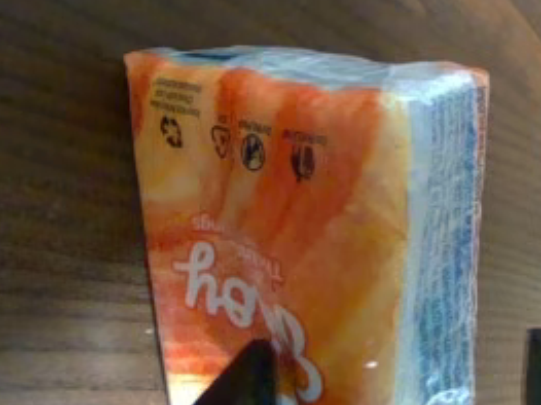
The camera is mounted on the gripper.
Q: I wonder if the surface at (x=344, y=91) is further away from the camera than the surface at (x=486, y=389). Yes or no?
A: No
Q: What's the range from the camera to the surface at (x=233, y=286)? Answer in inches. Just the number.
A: 3.9
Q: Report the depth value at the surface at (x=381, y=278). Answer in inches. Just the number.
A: 3.1
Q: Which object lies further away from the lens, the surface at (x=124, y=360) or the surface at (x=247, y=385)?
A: surface at (x=124, y=360)
